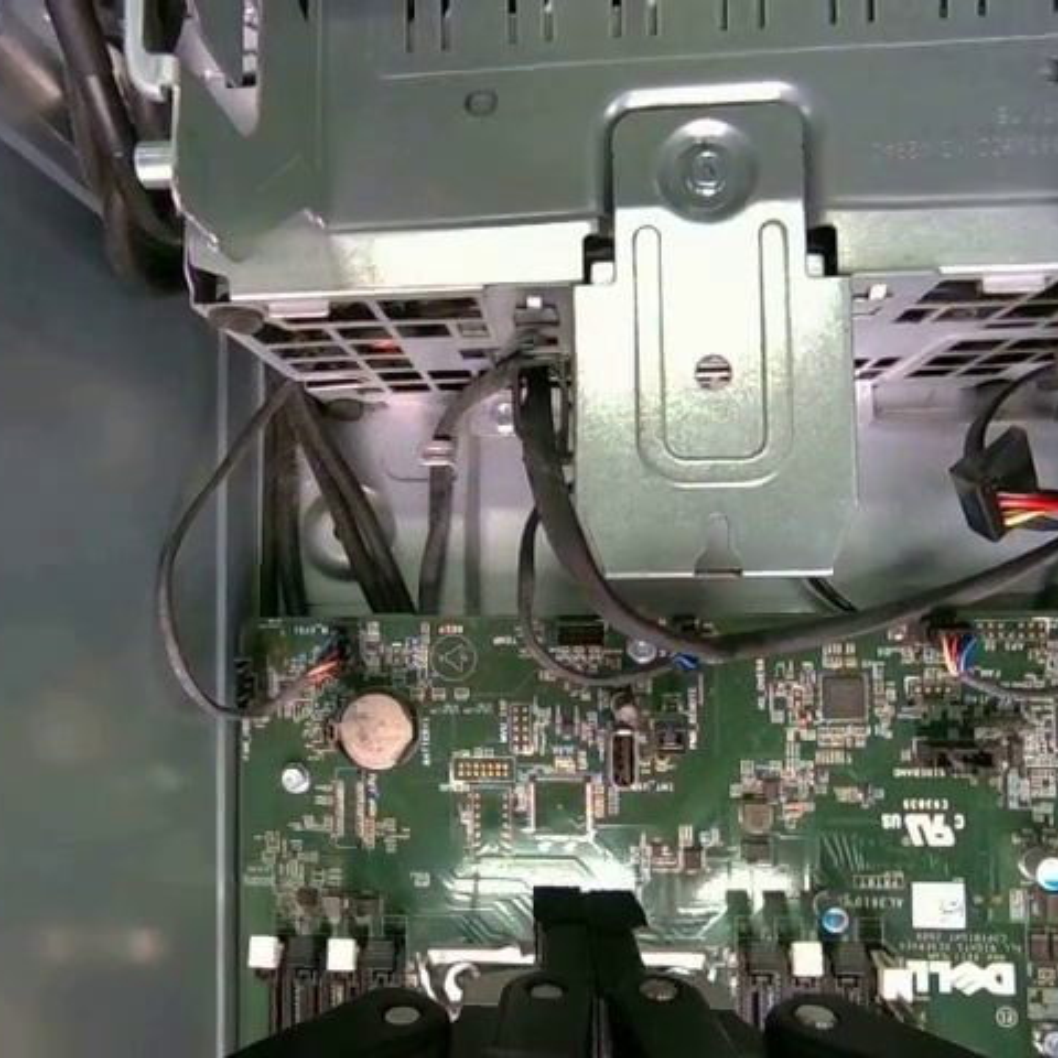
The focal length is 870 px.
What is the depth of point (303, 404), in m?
0.24
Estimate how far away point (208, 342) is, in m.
0.23
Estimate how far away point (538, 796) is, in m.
0.23
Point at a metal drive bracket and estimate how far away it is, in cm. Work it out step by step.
Position in the image: (715, 391)
Endpoints: (706, 106), (719, 573)
Span in the image = √((719 − 706)² + (573 − 106)²) = 467 px
Physical span ≈ 8.3 cm
Distance = focal length × physical span / span in the image = 870 × 8.3 / 467 = 15.5 cm
